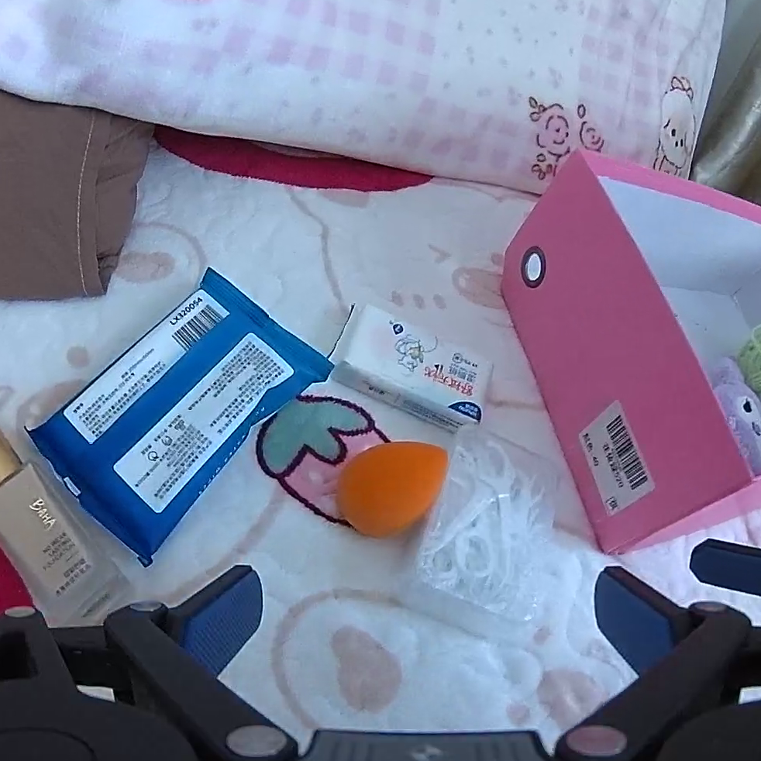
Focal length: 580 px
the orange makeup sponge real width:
4.5 centimeters
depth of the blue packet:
23.2 centimeters
